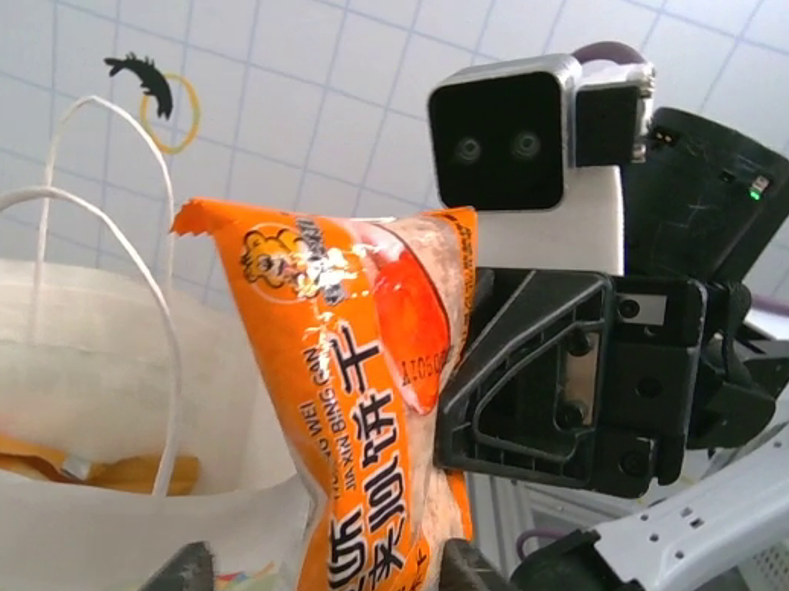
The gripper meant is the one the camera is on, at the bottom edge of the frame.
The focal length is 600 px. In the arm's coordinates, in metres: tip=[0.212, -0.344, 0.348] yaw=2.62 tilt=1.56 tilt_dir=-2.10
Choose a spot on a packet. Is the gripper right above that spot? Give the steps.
Packet: at (355, 306)
Where the gripper would land: (325, 574)
Offset right in the picture: about -0.005 m, after correcting for the viewing angle (in raw pixels, the point is right of the landing spot)
Offset up in the picture: about 0.021 m
Picture right, in the arm's axes = (cos(yaw), sin(yaw)) = (cos(2.62), sin(2.62)) = (-0.867, 0.498)
Picture up, in the arm's axes = (-sin(yaw), cos(yaw)) = (-0.498, -0.867)
Move = offset right * picture right + offset up * picture up = -0.005 * (-0.867, 0.498) + 0.021 * (-0.498, -0.867) = (-0.006, -0.021) m
Target = tip + move = (0.212, -0.344) + (-0.006, -0.021) = (0.206, -0.365) m
Length of the move = sqrt((-0.006)^2 + (-0.021)^2) = 0.022 m
Lined up (within 0.02 m)? 0.022 >= 0.02, so no
